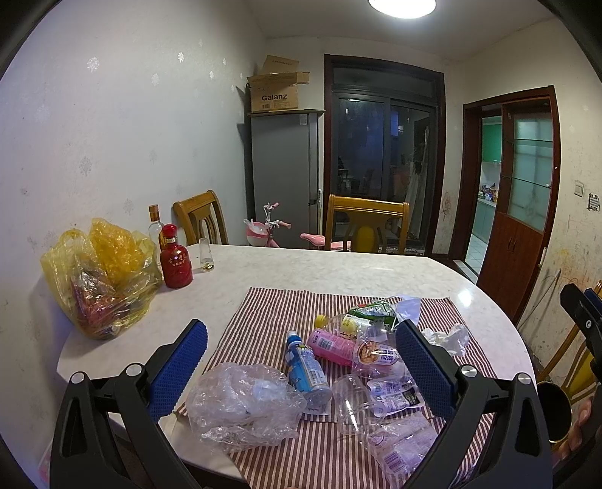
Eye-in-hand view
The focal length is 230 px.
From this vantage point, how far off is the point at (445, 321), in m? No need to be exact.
Close to 0.51 m.

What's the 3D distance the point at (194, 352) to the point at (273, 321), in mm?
I get 463 mm.

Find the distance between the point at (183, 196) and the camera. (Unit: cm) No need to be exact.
112 cm from the camera.

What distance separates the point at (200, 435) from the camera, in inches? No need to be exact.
Approximately 8 in.

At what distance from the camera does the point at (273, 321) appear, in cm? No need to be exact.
The depth is 54 cm.

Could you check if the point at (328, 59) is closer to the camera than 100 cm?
nope

